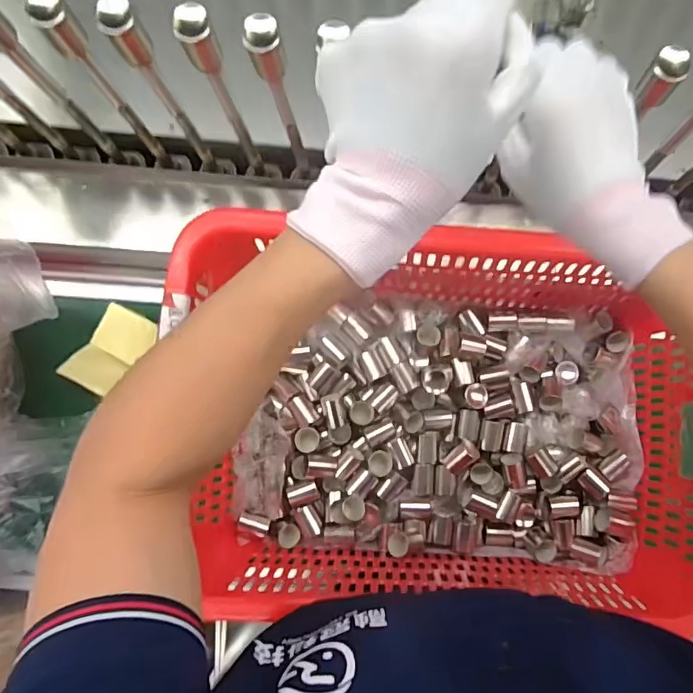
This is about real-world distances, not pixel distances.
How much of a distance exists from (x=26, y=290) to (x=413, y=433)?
0.42m

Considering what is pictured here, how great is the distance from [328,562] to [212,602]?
0.13 meters

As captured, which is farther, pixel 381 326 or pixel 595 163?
pixel 381 326

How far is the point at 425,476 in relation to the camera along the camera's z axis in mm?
559

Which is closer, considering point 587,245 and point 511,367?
point 587,245

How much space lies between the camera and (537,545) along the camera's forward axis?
53.7cm

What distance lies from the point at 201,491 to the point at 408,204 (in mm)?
388

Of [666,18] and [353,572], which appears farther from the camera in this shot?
[666,18]

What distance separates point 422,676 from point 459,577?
26.7 cm

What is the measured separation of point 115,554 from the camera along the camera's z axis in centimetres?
27.2

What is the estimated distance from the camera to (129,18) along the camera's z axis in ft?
1.38

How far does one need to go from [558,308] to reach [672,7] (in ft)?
1.73

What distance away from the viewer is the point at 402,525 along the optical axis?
1.829ft

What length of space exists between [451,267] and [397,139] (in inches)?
10.89

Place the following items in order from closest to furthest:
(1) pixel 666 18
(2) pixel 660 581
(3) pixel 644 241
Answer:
(3) pixel 644 241 → (2) pixel 660 581 → (1) pixel 666 18

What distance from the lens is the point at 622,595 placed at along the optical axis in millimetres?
447

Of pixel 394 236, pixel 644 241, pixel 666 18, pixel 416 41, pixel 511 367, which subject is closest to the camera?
pixel 416 41

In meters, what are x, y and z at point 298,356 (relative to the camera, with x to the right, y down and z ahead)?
(-0.050, 0.016, 0.614)

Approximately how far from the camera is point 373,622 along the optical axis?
0.27 metres

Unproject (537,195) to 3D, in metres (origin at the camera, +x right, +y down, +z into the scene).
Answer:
(0.127, -0.096, 0.337)

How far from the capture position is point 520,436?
55.6cm

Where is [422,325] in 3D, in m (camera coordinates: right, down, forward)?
(0.090, -0.020, 0.577)

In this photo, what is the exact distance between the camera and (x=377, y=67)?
23.4cm
